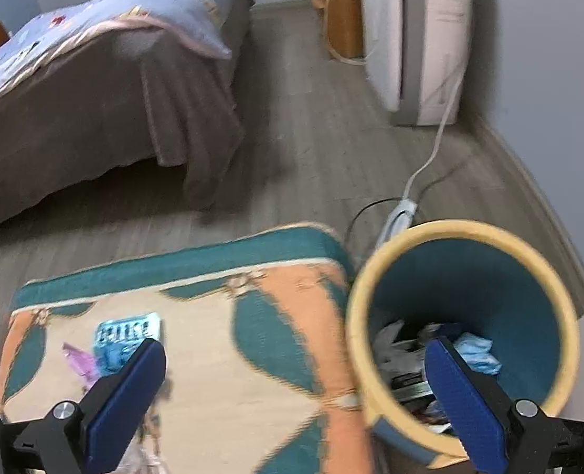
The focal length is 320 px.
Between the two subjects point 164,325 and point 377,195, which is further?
point 377,195

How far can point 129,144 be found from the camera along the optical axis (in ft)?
2.29

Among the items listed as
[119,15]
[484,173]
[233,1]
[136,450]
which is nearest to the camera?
[136,450]

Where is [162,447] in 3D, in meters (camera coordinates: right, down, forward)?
(-0.133, 0.212, 0.258)

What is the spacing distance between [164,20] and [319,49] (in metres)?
1.19

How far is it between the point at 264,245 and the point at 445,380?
12.27 inches

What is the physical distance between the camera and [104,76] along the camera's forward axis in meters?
0.58

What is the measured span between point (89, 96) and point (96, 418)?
0.79 m

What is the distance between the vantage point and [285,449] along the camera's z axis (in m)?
0.24

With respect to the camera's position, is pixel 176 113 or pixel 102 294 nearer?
pixel 102 294

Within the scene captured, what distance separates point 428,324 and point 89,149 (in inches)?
33.97

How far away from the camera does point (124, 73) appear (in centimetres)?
57.1

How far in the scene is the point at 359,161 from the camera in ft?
2.80

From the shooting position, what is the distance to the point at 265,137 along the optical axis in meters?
0.99

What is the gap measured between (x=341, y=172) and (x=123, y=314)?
642 mm

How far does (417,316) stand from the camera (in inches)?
17.78

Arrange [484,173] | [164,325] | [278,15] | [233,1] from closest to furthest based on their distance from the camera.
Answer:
[164,325] → [484,173] → [233,1] → [278,15]

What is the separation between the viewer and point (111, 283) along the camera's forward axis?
0.39 meters

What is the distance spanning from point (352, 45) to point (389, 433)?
60.89 inches

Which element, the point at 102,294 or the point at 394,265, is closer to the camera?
the point at 394,265

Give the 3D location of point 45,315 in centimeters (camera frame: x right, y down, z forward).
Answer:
(-36.9, 11.1, 36.8)

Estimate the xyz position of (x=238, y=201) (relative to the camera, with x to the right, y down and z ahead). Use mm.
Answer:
(-136, -91, 811)

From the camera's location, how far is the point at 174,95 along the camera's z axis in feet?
2.04
